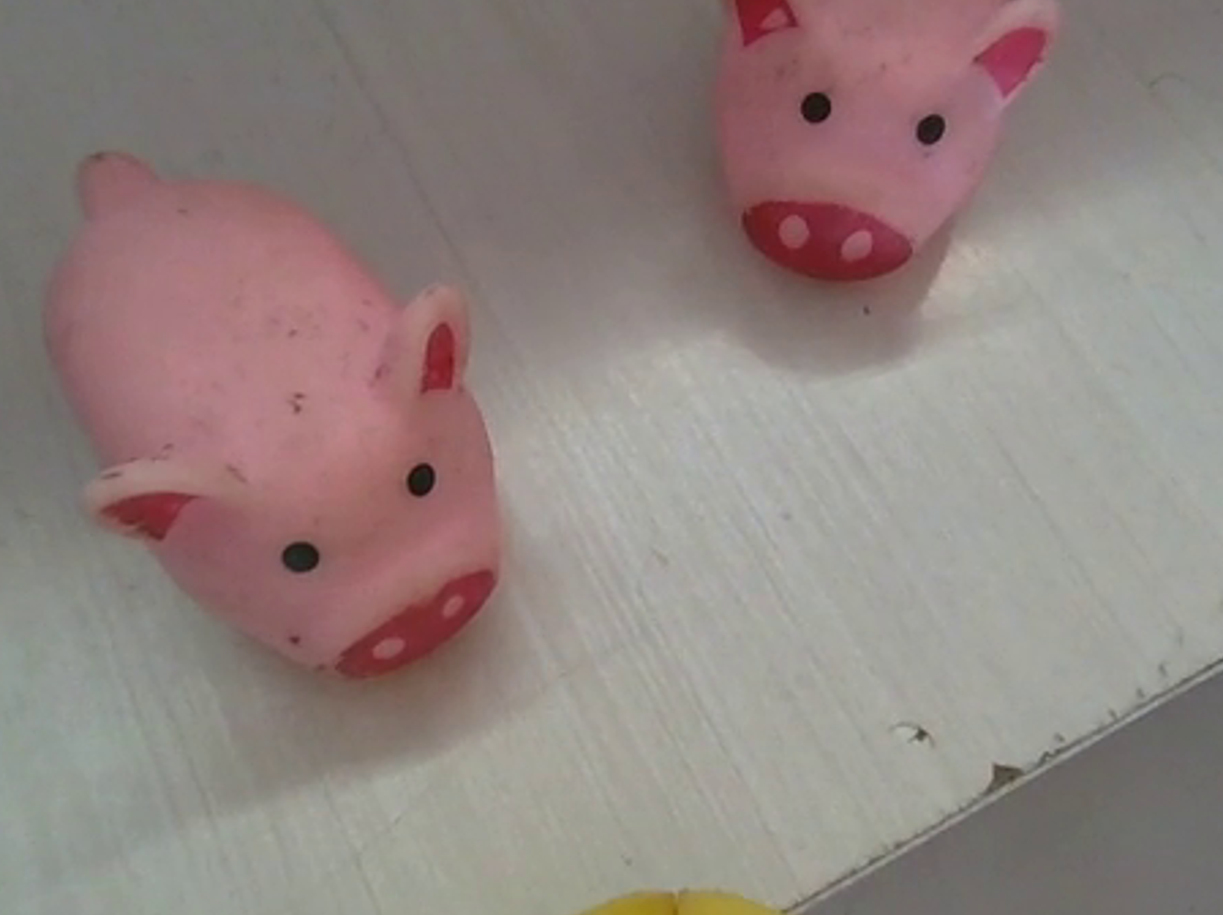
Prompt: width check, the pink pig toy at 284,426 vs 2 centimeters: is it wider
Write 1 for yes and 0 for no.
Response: 1

